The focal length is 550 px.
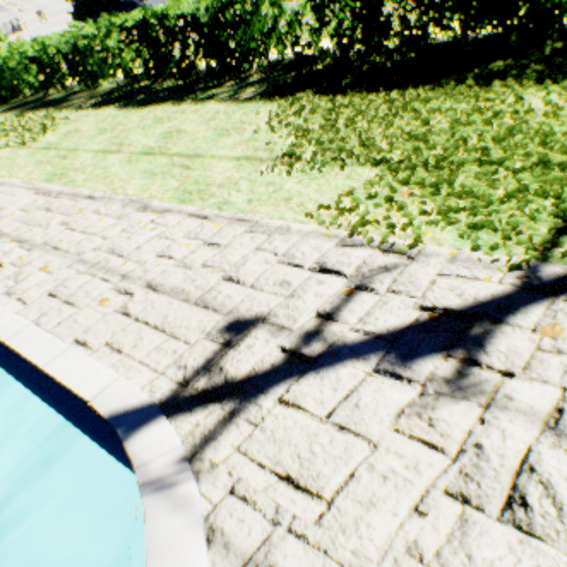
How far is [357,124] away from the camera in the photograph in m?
7.53

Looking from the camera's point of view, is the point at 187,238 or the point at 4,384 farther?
the point at 4,384

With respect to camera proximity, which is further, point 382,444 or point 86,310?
point 86,310

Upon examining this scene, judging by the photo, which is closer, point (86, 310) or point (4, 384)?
point (86, 310)

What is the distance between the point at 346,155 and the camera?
6.58m

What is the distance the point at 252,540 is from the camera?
2.83 m

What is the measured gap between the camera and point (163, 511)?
308cm

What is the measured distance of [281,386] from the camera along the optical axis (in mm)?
3696

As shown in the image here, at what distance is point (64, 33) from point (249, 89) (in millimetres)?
8241

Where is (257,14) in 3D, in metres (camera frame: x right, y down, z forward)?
(-0.52, -5.36, 10.76)

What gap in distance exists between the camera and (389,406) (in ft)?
10.8

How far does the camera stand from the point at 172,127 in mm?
10280

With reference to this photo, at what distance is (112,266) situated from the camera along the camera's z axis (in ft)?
19.6

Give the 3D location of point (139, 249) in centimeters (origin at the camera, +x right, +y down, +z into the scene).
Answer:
(-163, -39, 615)

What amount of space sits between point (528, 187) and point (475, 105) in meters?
2.17

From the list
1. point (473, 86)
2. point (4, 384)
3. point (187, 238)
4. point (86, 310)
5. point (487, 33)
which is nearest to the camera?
point (86, 310)

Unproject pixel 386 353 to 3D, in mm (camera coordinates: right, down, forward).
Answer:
(680, 463, 3677)

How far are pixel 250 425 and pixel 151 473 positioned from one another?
66 cm

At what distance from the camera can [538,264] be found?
3.99 m

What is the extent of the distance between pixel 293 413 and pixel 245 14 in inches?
384

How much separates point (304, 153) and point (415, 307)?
147 inches

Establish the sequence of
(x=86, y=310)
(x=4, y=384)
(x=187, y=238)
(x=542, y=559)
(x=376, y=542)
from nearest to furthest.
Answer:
(x=542, y=559), (x=376, y=542), (x=86, y=310), (x=187, y=238), (x=4, y=384)

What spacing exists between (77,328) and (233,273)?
1542 mm
